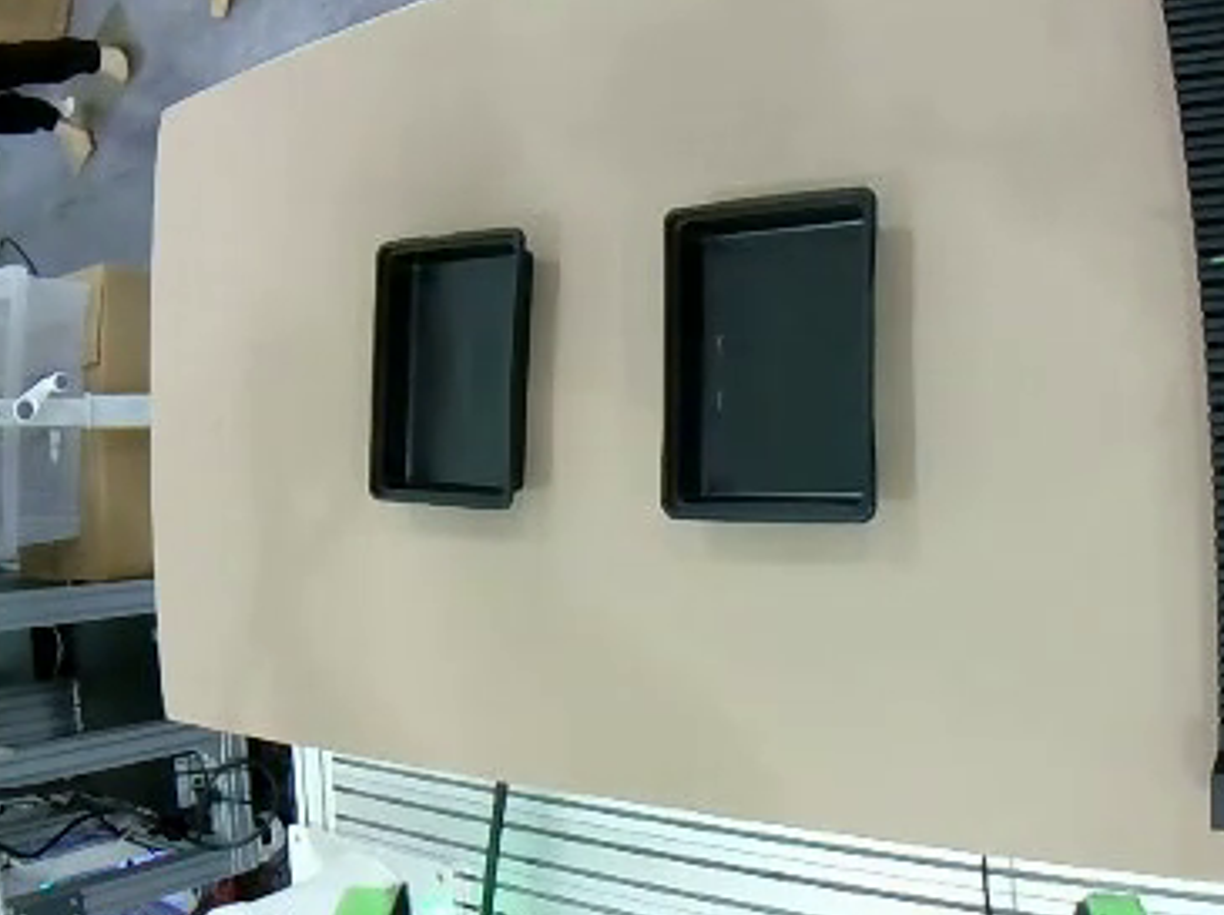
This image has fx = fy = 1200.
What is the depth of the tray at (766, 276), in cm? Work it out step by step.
Physical size: about 12.6 cm
Edges: (669, 355), (873, 355)
Size in pixels = 873 - 669 = 204 px
Distance = focal length * physical size / size in pixels = 1200 * 12.6 / 204 = 74.1 cm
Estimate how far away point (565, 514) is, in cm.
80.7
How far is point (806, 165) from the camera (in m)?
0.694
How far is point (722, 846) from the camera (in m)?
0.928
